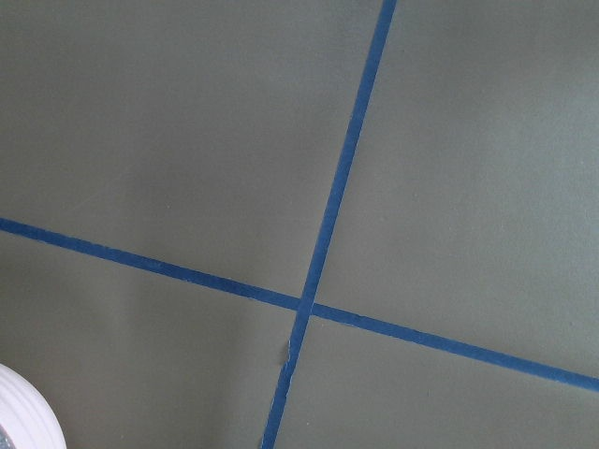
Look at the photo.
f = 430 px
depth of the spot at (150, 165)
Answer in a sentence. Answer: The distance from the camera to the spot at (150, 165) is 336 mm.
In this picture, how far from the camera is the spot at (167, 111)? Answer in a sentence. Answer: The camera sees the spot at (167, 111) at a depth of 336 mm.
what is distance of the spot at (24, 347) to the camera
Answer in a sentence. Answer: The spot at (24, 347) is at a depth of 335 mm.
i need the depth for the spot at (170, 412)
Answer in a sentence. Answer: The spot at (170, 412) lies at roughly 336 mm from the camera.
